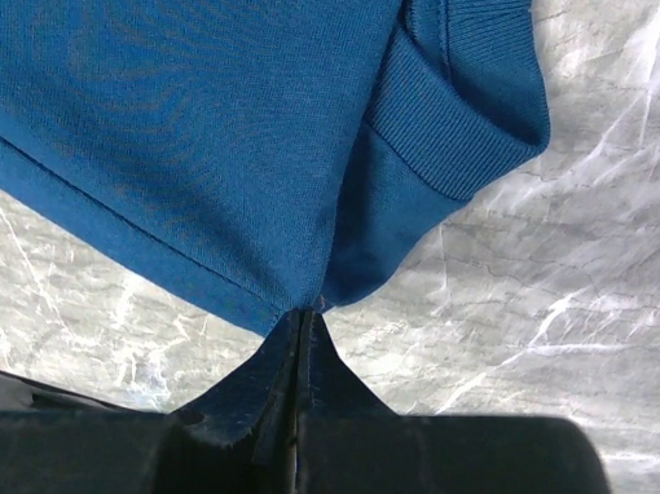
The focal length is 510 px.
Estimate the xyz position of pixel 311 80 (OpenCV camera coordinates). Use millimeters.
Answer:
(-5, -43, 131)

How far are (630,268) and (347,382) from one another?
0.100m

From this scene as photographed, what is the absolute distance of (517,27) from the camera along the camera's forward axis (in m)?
0.110

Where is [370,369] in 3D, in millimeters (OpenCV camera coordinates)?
(16, 50, 205)

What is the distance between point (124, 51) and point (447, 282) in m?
0.118

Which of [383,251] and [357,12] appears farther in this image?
[383,251]

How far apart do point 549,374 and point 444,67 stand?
119 millimetres

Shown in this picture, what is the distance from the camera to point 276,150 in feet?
0.483

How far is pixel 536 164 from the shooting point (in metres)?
0.132

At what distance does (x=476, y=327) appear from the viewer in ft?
0.575

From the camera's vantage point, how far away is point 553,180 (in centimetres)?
13.3

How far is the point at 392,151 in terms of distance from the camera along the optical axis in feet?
0.446

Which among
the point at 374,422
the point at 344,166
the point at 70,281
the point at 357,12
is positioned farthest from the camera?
the point at 70,281

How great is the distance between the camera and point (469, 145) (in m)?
0.127

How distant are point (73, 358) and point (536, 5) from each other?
10.22 inches

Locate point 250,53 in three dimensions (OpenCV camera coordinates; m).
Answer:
(-0.020, -0.050, 0.131)

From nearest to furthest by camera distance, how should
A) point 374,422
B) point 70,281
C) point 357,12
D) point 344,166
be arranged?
point 374,422 → point 357,12 → point 344,166 → point 70,281

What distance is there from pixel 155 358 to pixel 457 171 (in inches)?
6.90

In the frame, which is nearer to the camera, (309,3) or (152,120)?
(309,3)

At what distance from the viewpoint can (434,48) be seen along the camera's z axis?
118 mm

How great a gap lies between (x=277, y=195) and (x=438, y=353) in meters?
0.085

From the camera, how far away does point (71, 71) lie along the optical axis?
148mm

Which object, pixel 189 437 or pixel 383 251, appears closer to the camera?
pixel 189 437
